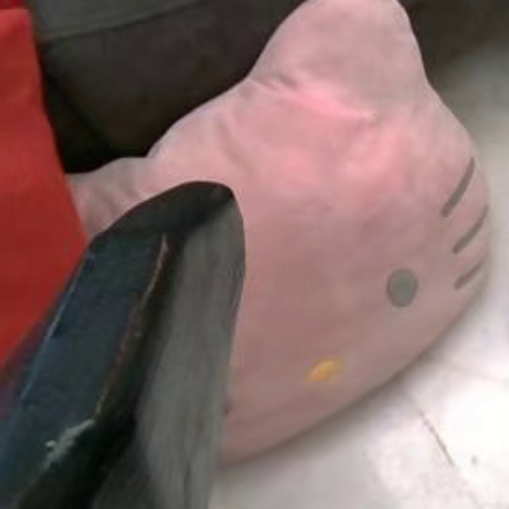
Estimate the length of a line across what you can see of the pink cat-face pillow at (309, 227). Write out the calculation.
Physical span: about 30.0 cm
Edges: (227, 91), (398, 372)
Span in pixels = sqrt((398 - 227)^2 + (372 - 91)^2) = 329 px
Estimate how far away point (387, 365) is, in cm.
69.1
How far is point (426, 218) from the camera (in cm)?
64.1
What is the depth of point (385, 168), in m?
0.610
